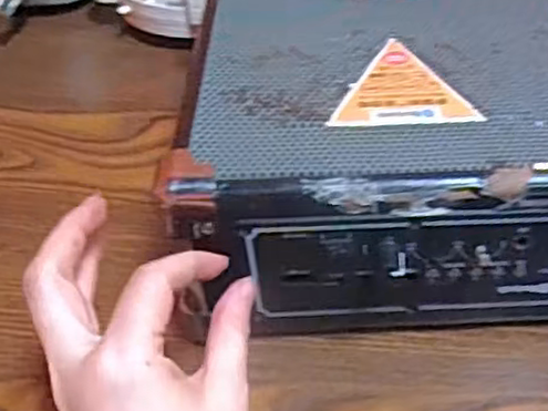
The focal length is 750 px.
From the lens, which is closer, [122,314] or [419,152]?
[122,314]

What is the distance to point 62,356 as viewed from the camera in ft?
0.858

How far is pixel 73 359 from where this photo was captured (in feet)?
0.852

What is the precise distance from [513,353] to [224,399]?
0.159m

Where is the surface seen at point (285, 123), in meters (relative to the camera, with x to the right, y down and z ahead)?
(0.006, -0.037, 0.340)

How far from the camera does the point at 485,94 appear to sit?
0.346 m

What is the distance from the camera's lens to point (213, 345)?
28.5cm

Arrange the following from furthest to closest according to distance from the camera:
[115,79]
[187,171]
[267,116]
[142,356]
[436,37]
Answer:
[115,79] → [436,37] → [267,116] → [187,171] → [142,356]

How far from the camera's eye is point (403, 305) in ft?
1.137

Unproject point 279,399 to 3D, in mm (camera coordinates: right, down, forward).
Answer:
(3, 89, 346)

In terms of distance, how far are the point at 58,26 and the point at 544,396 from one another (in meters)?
0.463

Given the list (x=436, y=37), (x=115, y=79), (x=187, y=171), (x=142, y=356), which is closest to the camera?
(x=142, y=356)

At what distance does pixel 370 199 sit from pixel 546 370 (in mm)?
127

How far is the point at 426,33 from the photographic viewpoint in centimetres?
39.0

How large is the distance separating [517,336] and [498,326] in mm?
11

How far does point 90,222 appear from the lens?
11.64 inches

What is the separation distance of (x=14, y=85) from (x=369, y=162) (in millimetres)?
330

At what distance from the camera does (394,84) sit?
359 millimetres

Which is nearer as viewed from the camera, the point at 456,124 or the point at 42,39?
the point at 456,124

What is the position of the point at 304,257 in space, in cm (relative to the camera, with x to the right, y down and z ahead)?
(1.4, 2.3, 33.0)

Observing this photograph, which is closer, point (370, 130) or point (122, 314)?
point (122, 314)

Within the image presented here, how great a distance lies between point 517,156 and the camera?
1.013ft

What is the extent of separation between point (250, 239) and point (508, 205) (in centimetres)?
11.0
